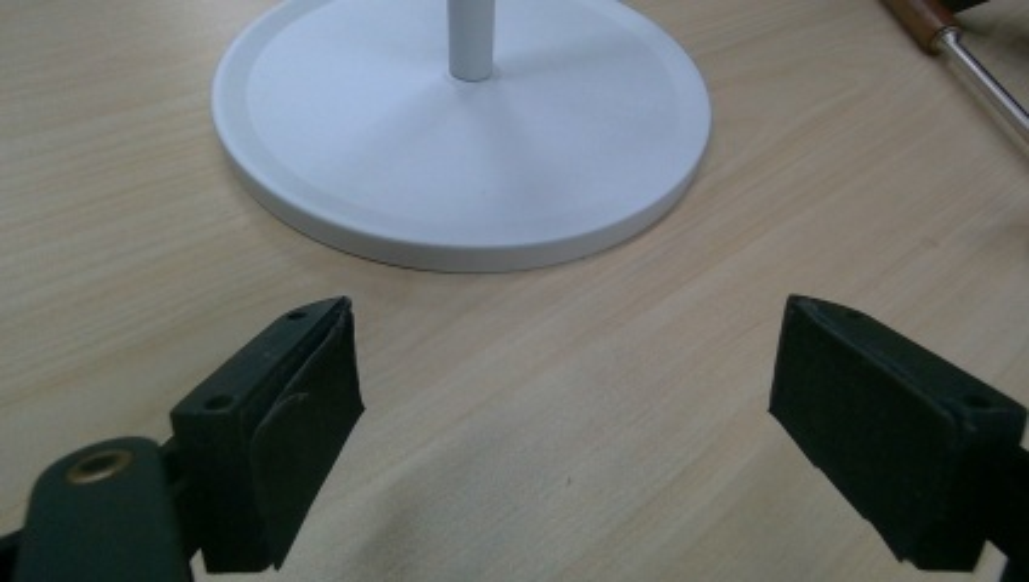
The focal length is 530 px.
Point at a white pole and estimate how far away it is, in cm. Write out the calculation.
Pixel: (469, 54)
Edge pixels: (450, 41), (491, 41)
Size in the image = 491 - 450 = 41 px
True size ~ 1.7 cm
Distance = focal length * true size / size in the image = 530 * 1.7 / 41 = 22.0 cm
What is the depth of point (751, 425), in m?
0.153
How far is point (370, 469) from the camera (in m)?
0.137
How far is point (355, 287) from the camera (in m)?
0.171
